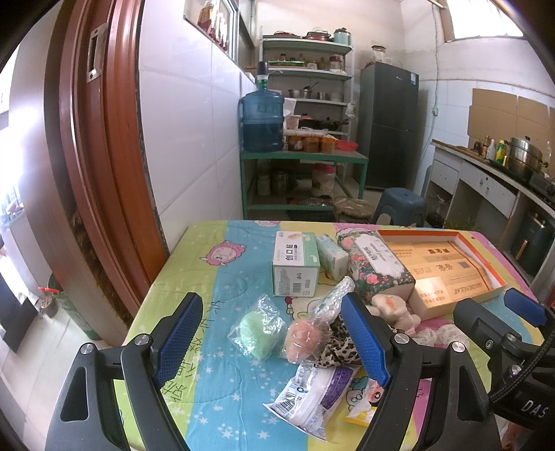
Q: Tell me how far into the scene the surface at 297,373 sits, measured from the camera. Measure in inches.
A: The camera is 8.4 in from the surface at 297,373.
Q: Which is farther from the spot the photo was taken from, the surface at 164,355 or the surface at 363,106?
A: My answer is the surface at 363,106.
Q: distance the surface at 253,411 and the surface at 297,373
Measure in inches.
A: About 2.8 in, straight-line.
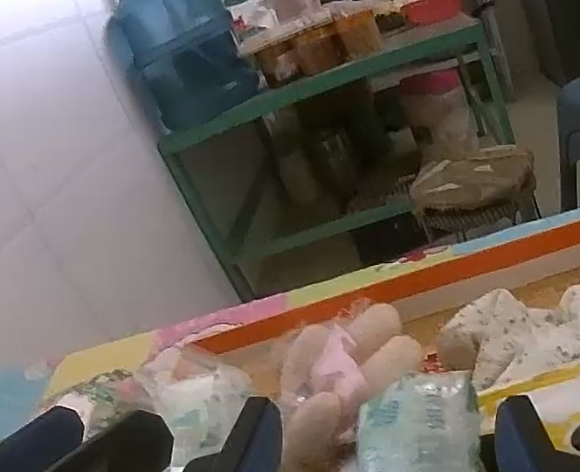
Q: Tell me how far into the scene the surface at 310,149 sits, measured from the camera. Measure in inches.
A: The camera is 76.9 in from the surface at 310,149.
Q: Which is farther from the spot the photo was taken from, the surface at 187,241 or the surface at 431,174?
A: My answer is the surface at 187,241.
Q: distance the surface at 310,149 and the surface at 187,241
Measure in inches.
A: About 30.9 in, straight-line.
